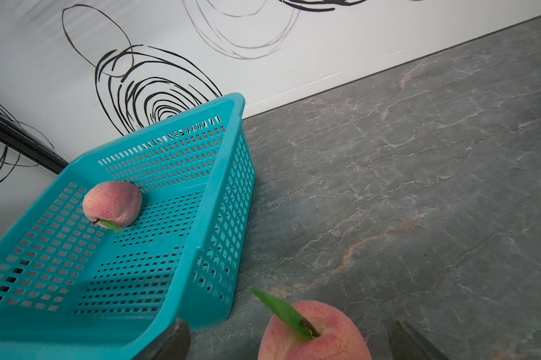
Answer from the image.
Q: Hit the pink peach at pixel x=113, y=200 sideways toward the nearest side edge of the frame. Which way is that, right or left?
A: Left.
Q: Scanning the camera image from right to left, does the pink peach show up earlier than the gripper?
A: No.
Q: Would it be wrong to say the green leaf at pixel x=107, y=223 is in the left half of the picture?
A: No.
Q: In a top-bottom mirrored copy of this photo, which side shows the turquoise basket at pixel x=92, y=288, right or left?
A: Left.
